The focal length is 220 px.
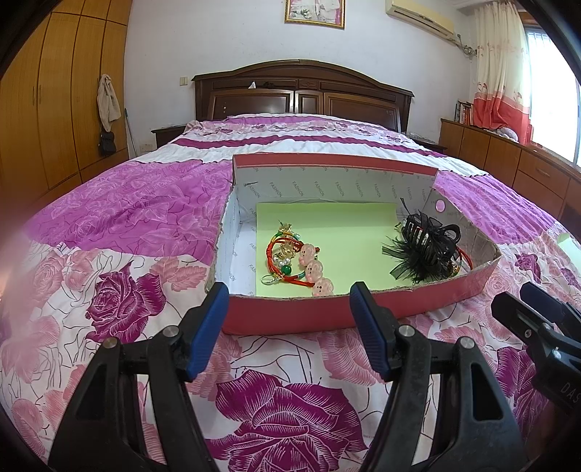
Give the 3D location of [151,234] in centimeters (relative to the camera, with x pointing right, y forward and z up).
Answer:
(-17.1, 24.6, -0.2)

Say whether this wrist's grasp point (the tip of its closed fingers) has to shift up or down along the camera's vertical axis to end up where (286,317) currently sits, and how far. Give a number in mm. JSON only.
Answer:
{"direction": "down", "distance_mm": 19}

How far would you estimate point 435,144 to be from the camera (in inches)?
67.71

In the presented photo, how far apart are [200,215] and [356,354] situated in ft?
0.815

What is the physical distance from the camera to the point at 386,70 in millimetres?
1562

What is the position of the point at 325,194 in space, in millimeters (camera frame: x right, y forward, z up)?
(47, 270, 47)

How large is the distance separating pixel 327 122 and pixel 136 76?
78.36 inches

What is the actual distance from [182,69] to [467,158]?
109.59 inches

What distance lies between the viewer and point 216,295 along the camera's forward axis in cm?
9.7

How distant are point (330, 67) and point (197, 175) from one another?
186.5 cm

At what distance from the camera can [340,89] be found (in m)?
1.667

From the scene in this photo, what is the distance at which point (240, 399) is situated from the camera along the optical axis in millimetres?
103

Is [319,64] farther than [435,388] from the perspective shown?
Yes

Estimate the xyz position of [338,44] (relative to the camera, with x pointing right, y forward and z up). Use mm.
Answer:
(470, 1444, 1703)

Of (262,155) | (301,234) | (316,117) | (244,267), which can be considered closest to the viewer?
(244,267)

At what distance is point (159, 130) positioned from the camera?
1.530 m

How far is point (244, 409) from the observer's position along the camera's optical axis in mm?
98

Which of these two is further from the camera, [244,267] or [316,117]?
[316,117]

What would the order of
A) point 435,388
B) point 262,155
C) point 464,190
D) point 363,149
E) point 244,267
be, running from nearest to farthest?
point 435,388, point 244,267, point 262,155, point 464,190, point 363,149

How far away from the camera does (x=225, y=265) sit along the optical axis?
180mm

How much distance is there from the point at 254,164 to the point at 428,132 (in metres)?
2.460

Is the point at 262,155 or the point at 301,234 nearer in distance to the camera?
the point at 262,155

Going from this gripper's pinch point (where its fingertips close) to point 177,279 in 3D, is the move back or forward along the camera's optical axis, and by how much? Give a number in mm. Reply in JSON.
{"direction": "forward", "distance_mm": 49}

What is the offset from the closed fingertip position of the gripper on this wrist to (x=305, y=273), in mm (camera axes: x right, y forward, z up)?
(17, 72, -4)

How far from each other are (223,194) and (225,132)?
959 millimetres

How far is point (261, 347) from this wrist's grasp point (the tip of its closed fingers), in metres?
0.049

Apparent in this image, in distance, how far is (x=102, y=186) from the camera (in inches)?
14.66
